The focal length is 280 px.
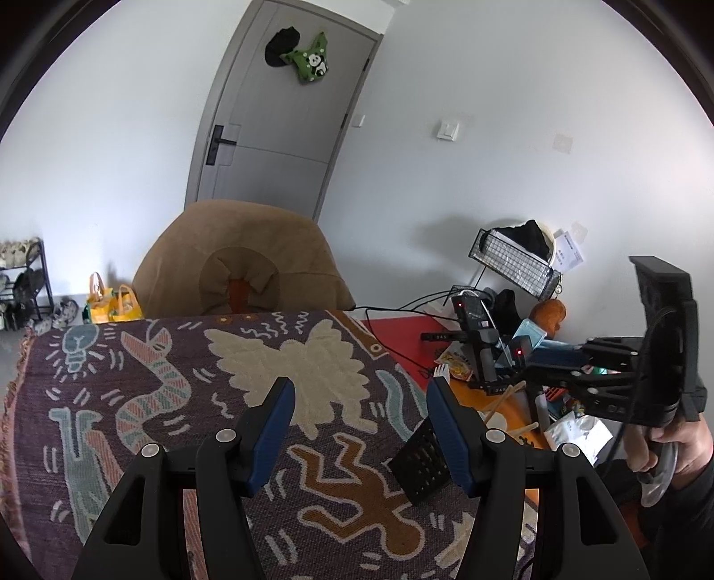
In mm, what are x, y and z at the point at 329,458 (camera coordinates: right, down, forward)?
(-36, 179, 297)

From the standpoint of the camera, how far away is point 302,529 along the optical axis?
0.21m

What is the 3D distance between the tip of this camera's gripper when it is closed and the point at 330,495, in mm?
213

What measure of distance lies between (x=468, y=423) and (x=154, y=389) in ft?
1.21

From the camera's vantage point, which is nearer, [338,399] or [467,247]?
[338,399]

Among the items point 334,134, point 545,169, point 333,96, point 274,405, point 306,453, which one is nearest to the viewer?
point 274,405

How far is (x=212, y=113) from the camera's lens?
0.97 metres

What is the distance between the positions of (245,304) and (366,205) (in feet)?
2.94

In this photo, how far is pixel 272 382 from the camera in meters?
0.37

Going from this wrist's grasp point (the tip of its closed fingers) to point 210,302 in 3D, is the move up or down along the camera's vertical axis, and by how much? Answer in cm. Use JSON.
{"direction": "up", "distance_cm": 5.4}

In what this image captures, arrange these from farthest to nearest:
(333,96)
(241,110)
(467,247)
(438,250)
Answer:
1. (333,96)
2. (241,110)
3. (438,250)
4. (467,247)

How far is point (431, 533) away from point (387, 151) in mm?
1373

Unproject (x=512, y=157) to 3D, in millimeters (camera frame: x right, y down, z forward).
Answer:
(498, -498, 692)

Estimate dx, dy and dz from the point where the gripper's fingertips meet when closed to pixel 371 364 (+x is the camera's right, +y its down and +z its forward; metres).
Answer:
(0.023, 0.061, 0.351)

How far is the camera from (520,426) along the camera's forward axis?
17.63 inches

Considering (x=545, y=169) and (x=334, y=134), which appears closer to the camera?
(x=545, y=169)

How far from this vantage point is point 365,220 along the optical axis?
131.2 centimetres

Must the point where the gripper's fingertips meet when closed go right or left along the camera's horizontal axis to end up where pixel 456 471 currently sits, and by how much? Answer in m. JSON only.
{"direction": "right", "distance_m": 0.030}

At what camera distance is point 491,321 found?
2.012ft

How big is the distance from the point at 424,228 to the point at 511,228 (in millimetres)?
429

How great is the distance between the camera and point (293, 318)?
1.719 feet

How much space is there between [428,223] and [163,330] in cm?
94.1

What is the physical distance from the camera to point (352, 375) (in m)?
0.44

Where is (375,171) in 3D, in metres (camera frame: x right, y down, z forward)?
(0.080, -0.678, 1.229)

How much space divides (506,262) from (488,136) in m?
0.50

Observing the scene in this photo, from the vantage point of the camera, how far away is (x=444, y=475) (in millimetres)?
236

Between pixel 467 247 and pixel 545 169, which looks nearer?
pixel 545 169
